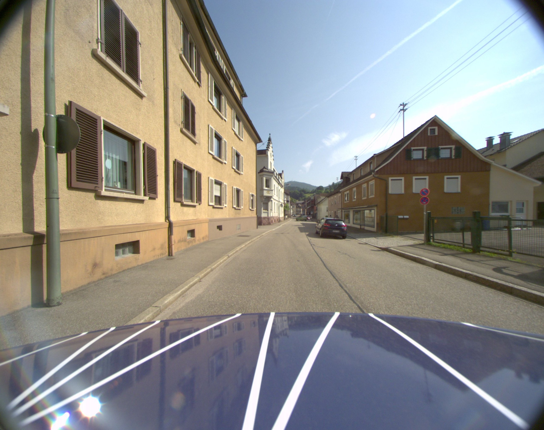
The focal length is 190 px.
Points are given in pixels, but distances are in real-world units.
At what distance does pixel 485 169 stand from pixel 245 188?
64.9 feet

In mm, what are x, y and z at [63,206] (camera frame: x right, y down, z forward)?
(-3679, -185, 3351)

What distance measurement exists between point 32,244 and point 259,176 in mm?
26695

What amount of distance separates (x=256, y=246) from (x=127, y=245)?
6.43m

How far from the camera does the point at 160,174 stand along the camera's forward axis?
6.12 meters

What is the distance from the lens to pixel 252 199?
64.6 ft

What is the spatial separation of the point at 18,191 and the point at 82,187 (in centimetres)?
85

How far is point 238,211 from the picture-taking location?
15.2 meters

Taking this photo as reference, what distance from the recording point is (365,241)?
12.7m

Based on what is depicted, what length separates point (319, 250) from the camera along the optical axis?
898 centimetres

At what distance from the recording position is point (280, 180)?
43.8m

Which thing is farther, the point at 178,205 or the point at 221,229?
the point at 221,229

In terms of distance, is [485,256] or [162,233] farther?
[485,256]

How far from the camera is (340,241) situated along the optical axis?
1282 cm

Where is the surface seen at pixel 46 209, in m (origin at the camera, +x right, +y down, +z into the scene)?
(-3.34, -0.12, 2.82)

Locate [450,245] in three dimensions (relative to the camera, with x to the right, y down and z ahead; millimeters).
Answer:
(8988, 1427, 9696)

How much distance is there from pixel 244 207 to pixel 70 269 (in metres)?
13.5

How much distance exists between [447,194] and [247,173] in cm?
1708

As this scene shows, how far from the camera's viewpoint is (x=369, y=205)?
1856cm

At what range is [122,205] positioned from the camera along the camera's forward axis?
4.61 metres

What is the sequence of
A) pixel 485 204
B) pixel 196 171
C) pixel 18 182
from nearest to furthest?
pixel 18 182, pixel 196 171, pixel 485 204

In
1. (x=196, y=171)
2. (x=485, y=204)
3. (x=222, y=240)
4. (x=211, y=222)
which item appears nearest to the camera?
(x=196, y=171)

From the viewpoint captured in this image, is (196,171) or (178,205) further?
(196,171)
